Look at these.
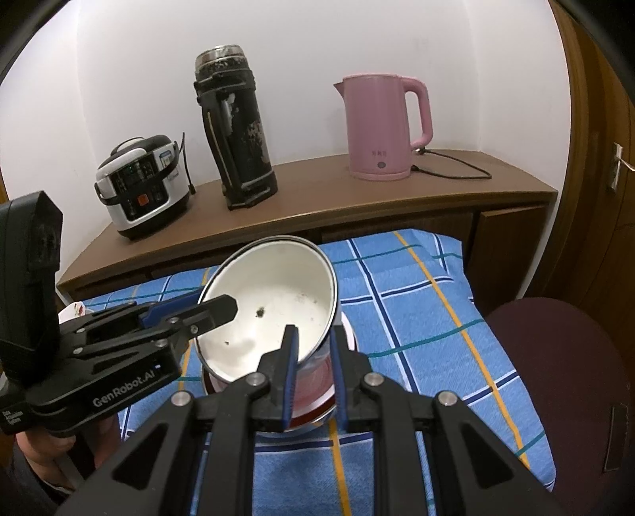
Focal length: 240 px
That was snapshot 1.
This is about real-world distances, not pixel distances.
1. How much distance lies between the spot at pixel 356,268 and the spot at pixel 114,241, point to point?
0.61 meters
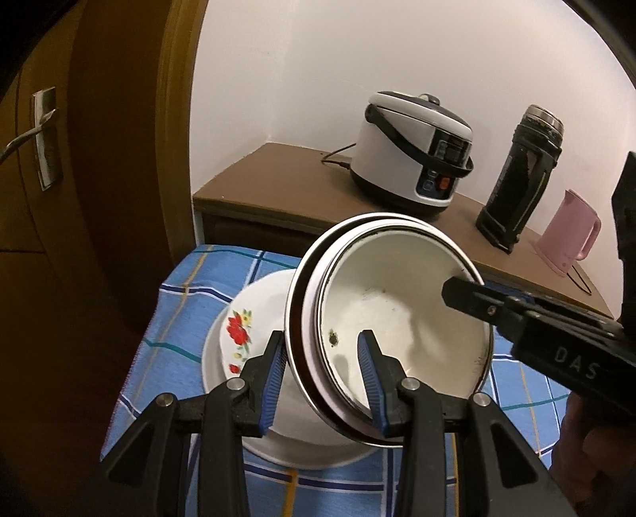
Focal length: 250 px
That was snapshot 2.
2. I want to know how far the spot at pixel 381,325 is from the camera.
0.16 meters
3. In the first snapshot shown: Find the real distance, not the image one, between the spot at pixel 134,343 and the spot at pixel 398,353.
0.22 meters
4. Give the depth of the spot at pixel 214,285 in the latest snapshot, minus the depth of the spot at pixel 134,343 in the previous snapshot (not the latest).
0.17 meters
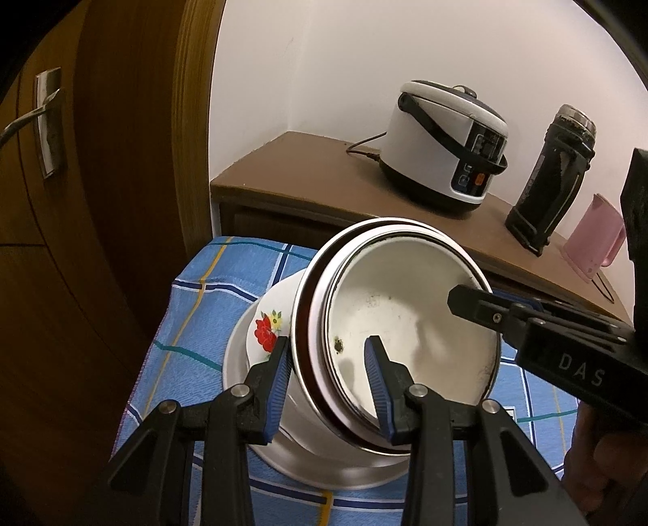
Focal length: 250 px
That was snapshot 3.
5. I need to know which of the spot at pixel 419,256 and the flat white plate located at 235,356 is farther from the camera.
the flat white plate located at 235,356
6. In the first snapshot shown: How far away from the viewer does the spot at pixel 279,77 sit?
0.53 meters
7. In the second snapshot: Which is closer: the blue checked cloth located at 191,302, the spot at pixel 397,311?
the spot at pixel 397,311
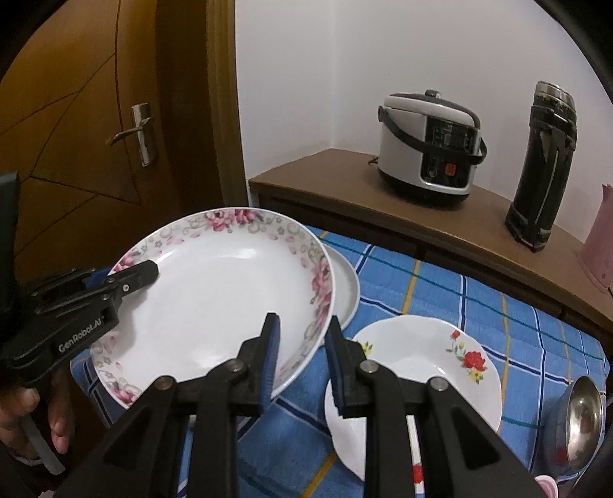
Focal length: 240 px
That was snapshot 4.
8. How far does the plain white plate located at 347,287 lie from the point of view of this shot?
0.29 meters
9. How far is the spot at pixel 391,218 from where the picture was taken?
0.35 meters
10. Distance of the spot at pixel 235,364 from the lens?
0.07 meters
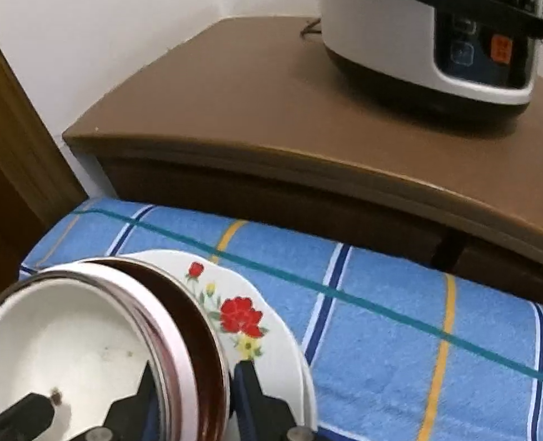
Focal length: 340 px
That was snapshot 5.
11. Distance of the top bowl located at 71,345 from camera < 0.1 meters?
no
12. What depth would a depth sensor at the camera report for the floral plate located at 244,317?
0.16 meters
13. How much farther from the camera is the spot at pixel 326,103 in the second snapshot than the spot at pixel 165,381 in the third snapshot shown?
0.38 meters
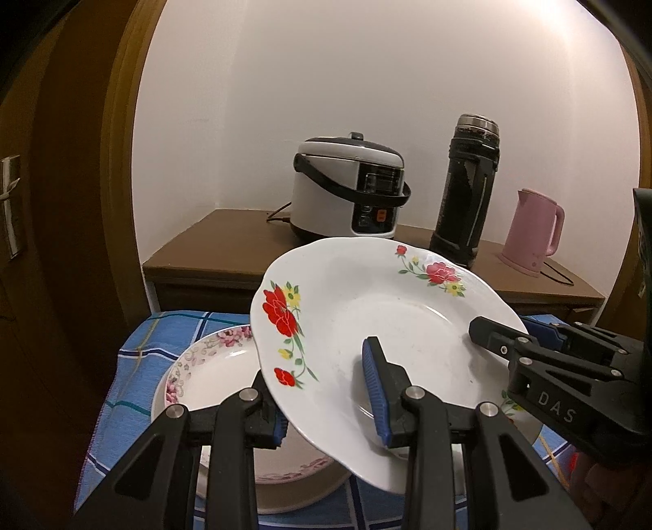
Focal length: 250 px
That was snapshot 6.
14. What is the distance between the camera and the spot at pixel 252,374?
0.23 meters
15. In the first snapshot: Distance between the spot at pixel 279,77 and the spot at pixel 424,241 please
0.60 meters
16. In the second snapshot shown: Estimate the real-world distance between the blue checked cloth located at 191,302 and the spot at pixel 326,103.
0.59 meters
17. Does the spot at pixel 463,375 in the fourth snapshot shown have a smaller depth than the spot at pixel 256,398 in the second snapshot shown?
no
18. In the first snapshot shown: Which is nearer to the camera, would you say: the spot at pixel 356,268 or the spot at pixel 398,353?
the spot at pixel 398,353
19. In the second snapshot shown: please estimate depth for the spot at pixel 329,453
0.15 meters
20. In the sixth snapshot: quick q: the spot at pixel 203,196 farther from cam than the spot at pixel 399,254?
yes
